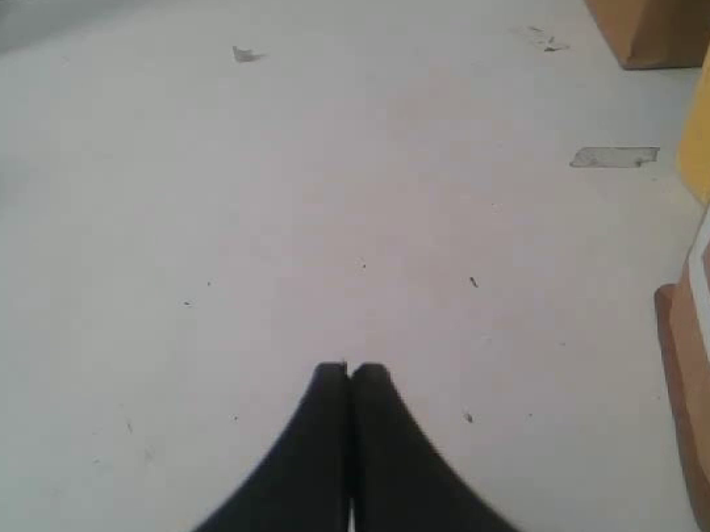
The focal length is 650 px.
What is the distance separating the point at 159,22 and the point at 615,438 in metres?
0.500

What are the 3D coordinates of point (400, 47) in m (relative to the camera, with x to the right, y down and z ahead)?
(0.036, -0.175, 0.514)

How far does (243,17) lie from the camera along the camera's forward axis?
569 millimetres

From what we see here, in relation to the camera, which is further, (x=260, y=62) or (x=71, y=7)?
(x=71, y=7)

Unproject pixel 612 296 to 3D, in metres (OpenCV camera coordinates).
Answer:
(0.124, 0.014, 0.317)

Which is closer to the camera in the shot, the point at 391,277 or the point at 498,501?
the point at 498,501

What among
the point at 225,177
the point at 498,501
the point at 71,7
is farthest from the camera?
the point at 71,7

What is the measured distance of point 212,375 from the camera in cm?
29.2

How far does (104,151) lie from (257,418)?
239 mm

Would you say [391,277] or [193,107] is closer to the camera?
[391,277]

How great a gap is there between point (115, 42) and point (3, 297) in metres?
0.296

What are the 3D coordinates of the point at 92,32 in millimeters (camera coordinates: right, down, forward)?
(-230, -206, 560)

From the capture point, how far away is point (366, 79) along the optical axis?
480mm

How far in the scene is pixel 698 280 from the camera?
0.863 ft

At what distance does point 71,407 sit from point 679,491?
0.805ft

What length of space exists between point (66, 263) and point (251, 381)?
0.444 ft

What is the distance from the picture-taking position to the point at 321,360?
0.296 metres

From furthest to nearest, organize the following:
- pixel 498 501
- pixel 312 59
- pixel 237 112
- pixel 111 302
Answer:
pixel 312 59
pixel 237 112
pixel 111 302
pixel 498 501

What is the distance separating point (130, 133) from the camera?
1.440 feet

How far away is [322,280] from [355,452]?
0.241m

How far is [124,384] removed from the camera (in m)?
0.291

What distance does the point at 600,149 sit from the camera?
0.405 meters

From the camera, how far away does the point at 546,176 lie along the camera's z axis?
1.271 feet
